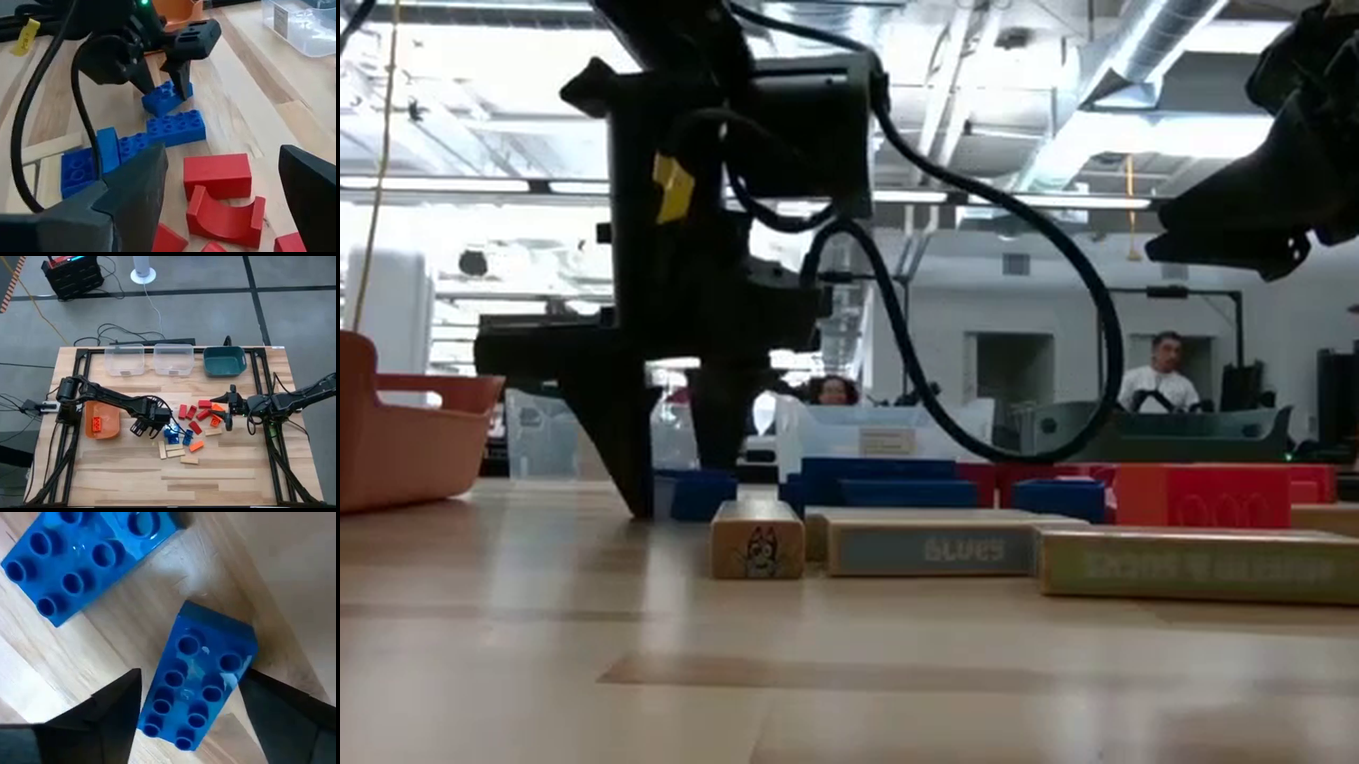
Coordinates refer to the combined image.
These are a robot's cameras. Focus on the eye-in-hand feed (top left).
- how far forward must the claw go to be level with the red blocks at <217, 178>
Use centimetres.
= 12.4
